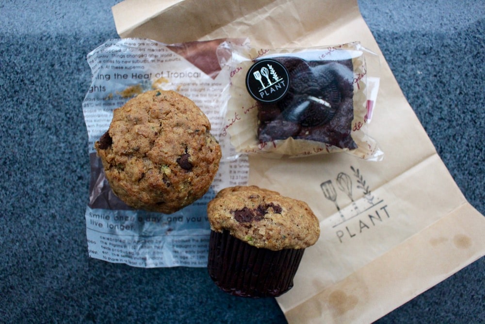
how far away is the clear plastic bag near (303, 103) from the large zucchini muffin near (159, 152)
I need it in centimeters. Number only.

10.2

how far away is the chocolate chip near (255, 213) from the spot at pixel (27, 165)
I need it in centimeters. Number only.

19.0

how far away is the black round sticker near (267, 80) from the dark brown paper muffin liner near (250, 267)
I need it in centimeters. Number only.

12.3

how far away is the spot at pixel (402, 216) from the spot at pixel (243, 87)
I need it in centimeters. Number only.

15.1

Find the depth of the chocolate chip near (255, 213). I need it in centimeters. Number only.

26.2

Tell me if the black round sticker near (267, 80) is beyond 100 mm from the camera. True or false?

true

